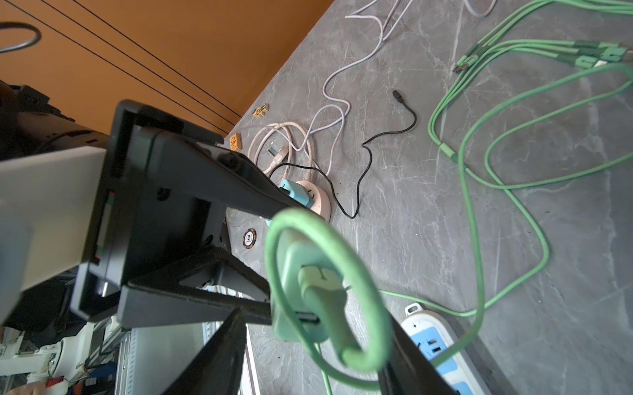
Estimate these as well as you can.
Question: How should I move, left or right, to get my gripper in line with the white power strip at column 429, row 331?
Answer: right

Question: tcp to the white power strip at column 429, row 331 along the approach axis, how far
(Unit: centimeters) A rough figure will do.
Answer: 8 cm

